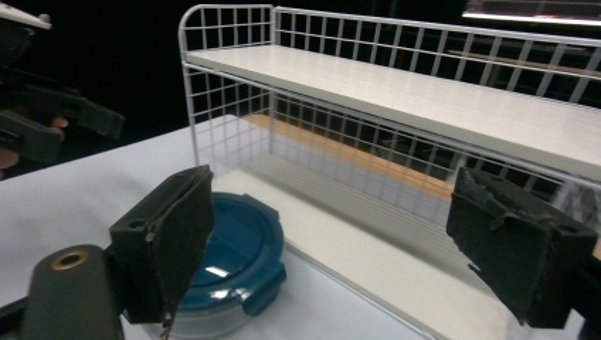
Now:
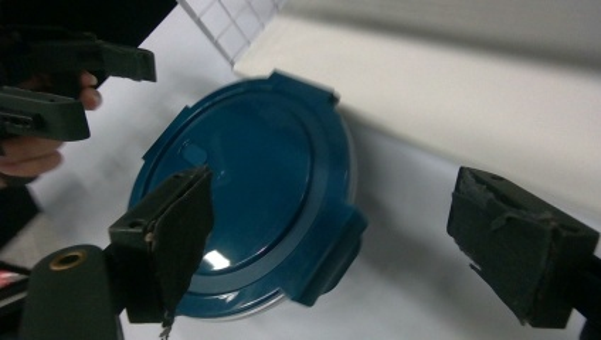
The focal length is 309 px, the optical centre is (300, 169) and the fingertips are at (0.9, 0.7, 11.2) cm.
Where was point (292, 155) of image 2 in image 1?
[251, 235]
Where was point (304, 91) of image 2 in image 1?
[261, 207]
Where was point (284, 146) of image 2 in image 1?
[246, 230]
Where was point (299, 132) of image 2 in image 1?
[256, 225]
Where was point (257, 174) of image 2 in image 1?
[226, 240]
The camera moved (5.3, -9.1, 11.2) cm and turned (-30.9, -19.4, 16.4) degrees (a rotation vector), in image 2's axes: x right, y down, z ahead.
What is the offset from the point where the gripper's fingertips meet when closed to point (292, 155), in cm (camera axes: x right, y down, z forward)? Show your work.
Match in image 1: (251, 235)
Lens distortion: small
Without the rotation = (251, 235) rotated by (30.9, 19.4, -16.4) degrees = (354, 60)
Parallax in y = 60 - 155 = -95 px
Pixels from centre = 60 - 169 = -109 px
Depth = (focal length × move down - pixels from centre × move ahead) / parallax = (309 × (-9.1) - (-109) × 11.2) / (-95) = (-2811.9 - (-1220.8)) / (-95) = -1591.1 / (-95) = 16.7 cm
Right of the camera = (x - centre x) × depth / focal length = (292 - 300) × 16.7 / 309 = -0.4 cm
Down from the camera = (y - centre y) × depth / focal length = (155 - 169) × 16.7 / 309 = -0.8 cm
From the fingertips = (right, down, depth) - fingertips = (-0.4, -0.8, 16.7) - (0.9, 0.7, 11.2) = (-1.3, -1.5, 5.5) cm
If I closed now, would that point be between the fingertips? no
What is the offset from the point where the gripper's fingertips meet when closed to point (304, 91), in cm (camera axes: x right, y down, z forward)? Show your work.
Match in image 1: (261, 207)
Lens distortion: small
Without the rotation = (261, 207) rotated by (30.9, 19.4, -16.4) degrees = (357, 26)
Parallax in y = 26 - 91 = -65 px
Pixels from centre = 26 - 169 = -143 px
Depth = (focal length × move down - pixels from centre × move ahead) / parallax = (309 × (-9.1) - (-143) × 11.2) / (-65) = (-2811.9 - (-1601.6)) / (-65) = -1210.3 / (-65) = 18.6 cm
Right of the camera = (x - centre x) × depth / focal length = (304 - 300) × 18.6 / 309 = 0.2 cm
Down from the camera = (y - centre y) × depth / focal length = (91 - 169) × 18.6 / 309 = -4.7 cm
From the fingertips = (right, down, depth) - fingertips = (0.2, -4.7, 18.6) - (0.9, 0.7, 11.2) = (-0.7, -5.4, 7.4) cm
If I closed now, would that point be between the fingertips? no
